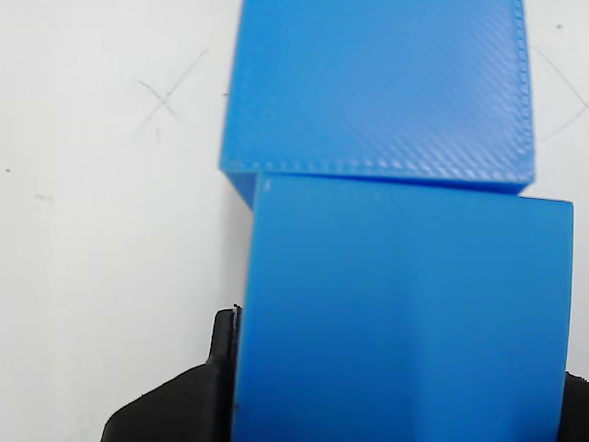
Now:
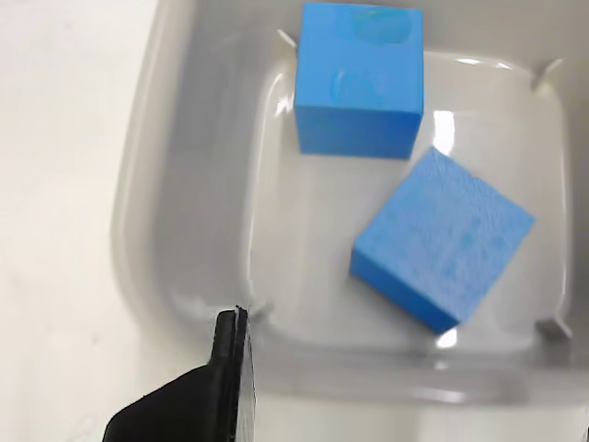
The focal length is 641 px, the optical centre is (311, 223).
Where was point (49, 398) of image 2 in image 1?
out of view
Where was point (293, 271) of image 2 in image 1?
out of view
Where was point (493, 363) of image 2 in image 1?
out of view
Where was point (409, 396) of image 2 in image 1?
out of view
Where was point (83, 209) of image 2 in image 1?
out of view
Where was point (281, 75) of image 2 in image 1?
out of view
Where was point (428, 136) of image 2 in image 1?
out of view
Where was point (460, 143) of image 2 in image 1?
out of view
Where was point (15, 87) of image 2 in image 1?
out of view
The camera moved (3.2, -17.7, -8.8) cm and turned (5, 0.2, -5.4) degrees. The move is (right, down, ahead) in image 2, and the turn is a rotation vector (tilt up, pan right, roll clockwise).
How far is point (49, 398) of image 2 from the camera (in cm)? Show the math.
Match in image 1: out of view, so can't triangulate
Estimated depth ≈ 25.2 cm
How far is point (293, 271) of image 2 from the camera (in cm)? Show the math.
Match in image 1: out of view, so can't triangulate
Estimated depth ≈ 26.3 cm
